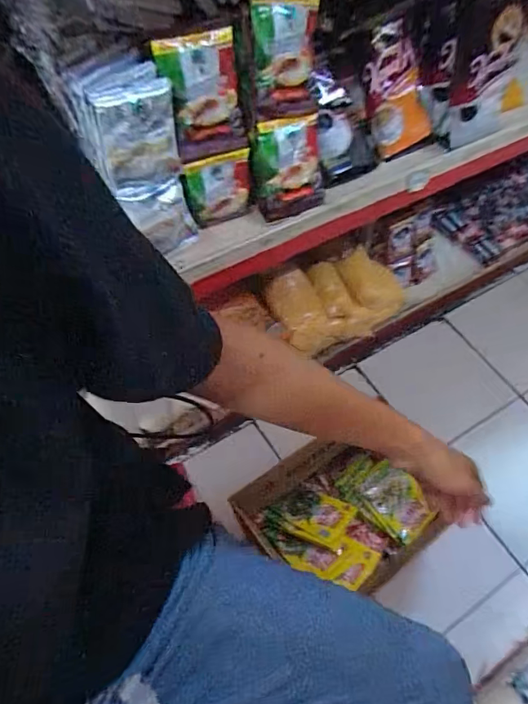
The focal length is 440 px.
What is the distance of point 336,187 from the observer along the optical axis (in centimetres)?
72.9

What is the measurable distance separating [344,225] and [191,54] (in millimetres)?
311

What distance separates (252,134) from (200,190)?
9.6 centimetres

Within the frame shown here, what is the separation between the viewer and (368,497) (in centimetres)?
79.4

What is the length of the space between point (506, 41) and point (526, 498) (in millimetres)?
837

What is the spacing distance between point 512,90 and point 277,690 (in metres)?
1.069

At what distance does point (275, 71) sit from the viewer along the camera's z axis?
57.3 centimetres

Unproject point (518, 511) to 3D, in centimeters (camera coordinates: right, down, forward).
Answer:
(56.7, 35.7, 88.6)

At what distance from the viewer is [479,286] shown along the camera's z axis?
120.5 centimetres

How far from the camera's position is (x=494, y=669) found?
0.700 m

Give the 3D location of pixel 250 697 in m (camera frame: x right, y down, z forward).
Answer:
(-0.013, 0.336, 0.387)

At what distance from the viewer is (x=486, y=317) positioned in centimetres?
112.6

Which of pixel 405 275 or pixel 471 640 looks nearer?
pixel 471 640

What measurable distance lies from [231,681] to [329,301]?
0.762 metres

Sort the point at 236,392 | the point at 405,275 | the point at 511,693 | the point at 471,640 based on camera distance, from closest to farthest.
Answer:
the point at 236,392 → the point at 511,693 → the point at 471,640 → the point at 405,275

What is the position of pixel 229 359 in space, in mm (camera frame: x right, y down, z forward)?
(-26, 10, 366)

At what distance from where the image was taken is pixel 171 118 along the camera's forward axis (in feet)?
1.800

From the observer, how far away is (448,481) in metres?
0.453

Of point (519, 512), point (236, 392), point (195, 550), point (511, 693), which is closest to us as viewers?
point (236, 392)

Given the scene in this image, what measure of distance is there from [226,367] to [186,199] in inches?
13.45

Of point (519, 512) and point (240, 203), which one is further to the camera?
point (519, 512)

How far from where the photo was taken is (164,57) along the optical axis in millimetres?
533

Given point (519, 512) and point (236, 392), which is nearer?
point (236, 392)
